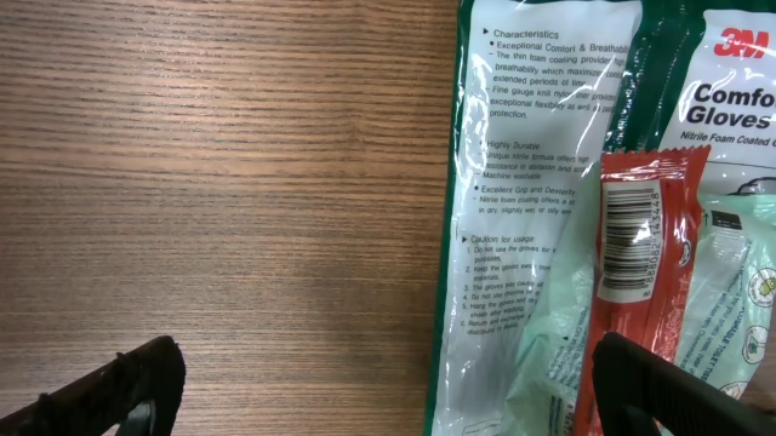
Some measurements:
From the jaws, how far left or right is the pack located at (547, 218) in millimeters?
Should be 56 millimeters right.
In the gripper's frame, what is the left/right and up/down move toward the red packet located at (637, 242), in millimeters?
The sideways and vertical offset from the gripper's axis to the red packet located at (637, 242) is 64 millimeters right and 23 millimeters up.
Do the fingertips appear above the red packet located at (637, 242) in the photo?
No.
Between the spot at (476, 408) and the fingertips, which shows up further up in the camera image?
In the camera image, the fingertips appear further up.
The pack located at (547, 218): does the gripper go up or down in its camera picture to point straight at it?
Head up to aim at the pack located at (547, 218).
